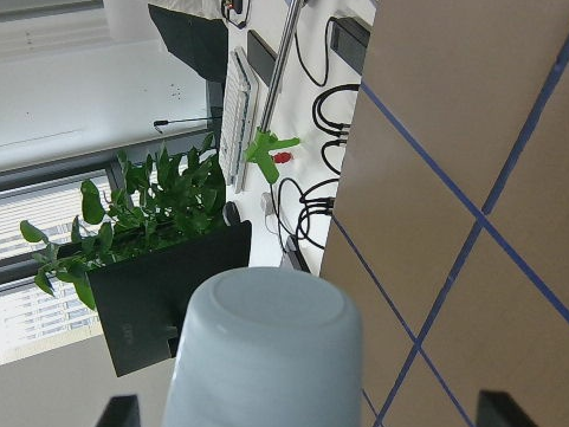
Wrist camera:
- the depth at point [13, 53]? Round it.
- It's about 11 ft away.
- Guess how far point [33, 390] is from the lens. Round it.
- Around 8 ft.
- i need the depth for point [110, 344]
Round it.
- Looks like 4 ft.
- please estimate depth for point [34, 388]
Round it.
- I'd say 8 ft.
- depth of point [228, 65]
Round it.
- Looks like 4 ft.
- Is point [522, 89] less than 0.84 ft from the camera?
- No
